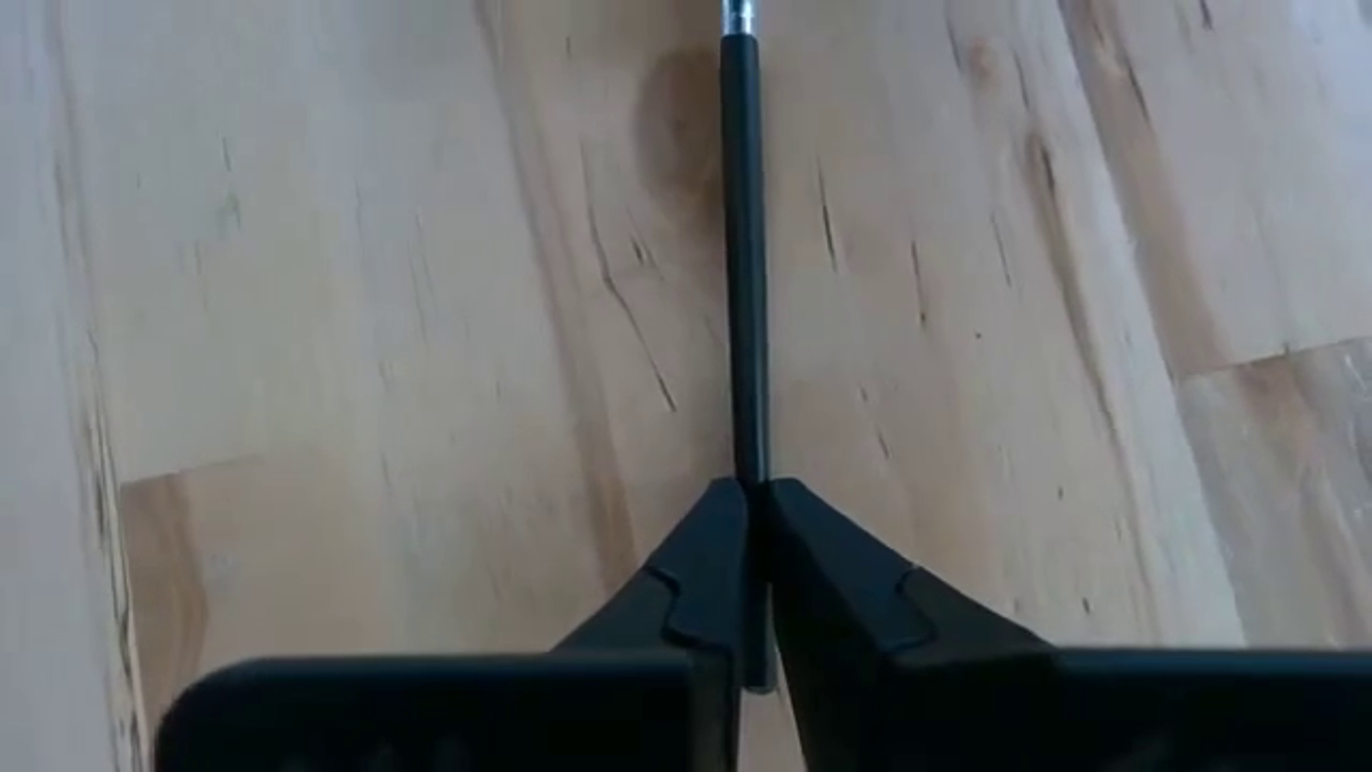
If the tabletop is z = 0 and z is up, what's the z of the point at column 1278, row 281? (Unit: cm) About 0.0 cm
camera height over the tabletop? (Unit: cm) About 10.5 cm
